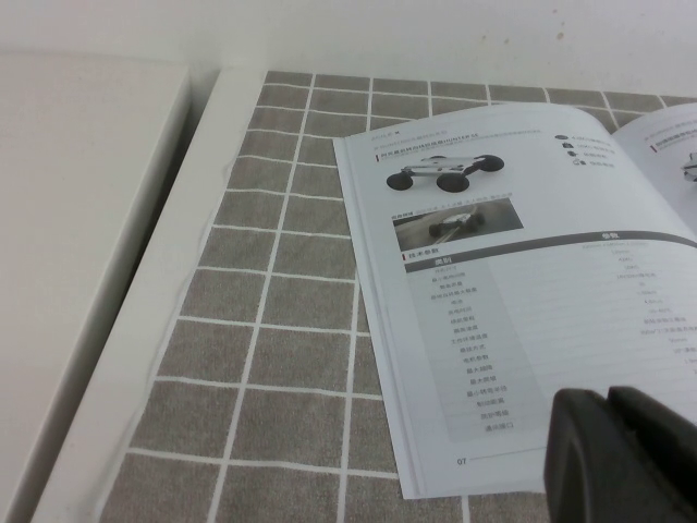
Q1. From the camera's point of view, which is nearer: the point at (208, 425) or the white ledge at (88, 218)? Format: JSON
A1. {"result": "point at (208, 425)"}

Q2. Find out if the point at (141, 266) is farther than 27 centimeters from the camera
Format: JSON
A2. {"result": true}

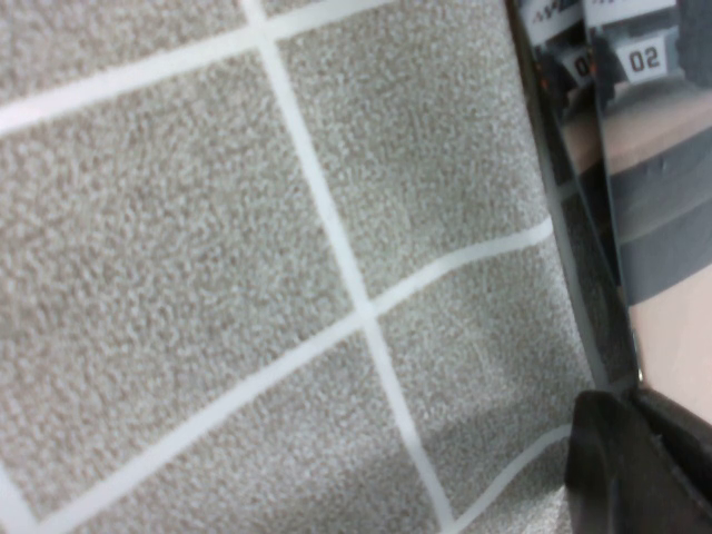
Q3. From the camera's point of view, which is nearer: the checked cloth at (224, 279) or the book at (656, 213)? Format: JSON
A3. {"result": "checked cloth"}

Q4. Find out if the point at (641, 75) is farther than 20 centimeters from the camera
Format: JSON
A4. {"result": false}

